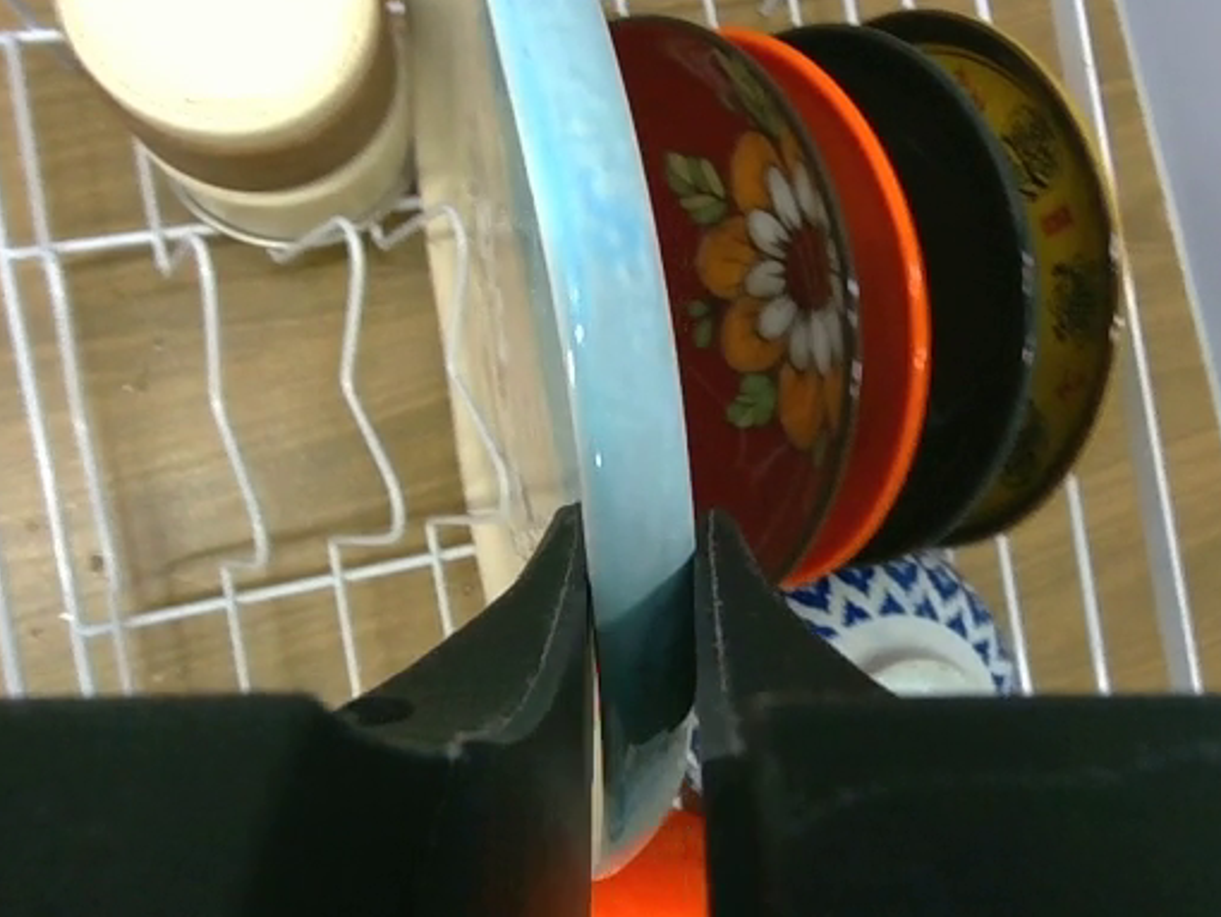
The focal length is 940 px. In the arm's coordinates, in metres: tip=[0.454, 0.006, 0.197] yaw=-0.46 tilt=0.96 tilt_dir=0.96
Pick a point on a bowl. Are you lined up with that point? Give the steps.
Bowl: pixel (748, 219)
Going straight down, the gripper lands at: (655, 533)
Offset right in the picture: about 0.027 m
Offset up in the picture: about 0.063 m
Picture right, in the arm's axes = (cos(yaw), sin(yaw)) = (cos(-0.46), sin(-0.46)) = (0.896, -0.444)
Picture up, in the arm's axes = (-sin(yaw), cos(yaw)) = (0.444, 0.896)
Move = offset right * picture right + offset up * picture up = 0.027 * (0.896, -0.444) + 0.063 * (0.444, 0.896) = (0.052, 0.044) m
Target = tip + move = (0.454, 0.006) + (0.052, 0.044) = (0.506, 0.050) m
Length of the move = sqrt(0.052^2 + 0.044^2) = 0.068 m
Lined up (within 0.02 m)? 0.068 >= 0.02, so no
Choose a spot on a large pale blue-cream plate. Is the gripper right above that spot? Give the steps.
Large pale blue-cream plate: pixel (594, 314)
Going straight down, the gripper lands at: (655, 533)
Offset right in the picture: about -0.014 m
Offset up in the picture: about 0.028 m
Picture right, in the arm's axes = (cos(yaw), sin(yaw)) = (cos(-0.46), sin(-0.46)) = (0.896, -0.444)
Picture up, in the arm's axes = (-sin(yaw), cos(yaw)) = (0.444, 0.896)
Move = offset right * picture right + offset up * picture up = -0.014 * (0.896, -0.444) + 0.028 * (0.444, 0.896) = (0.000, 0.031) m
Target = tip + move = (0.454, 0.006) + (0.000, 0.031) = (0.454, 0.037) m
Length of the move = sqrt(0.000^2 + 0.031^2) = 0.031 m
Lined up (within 0.02 m)? 0.031 >= 0.02, so no
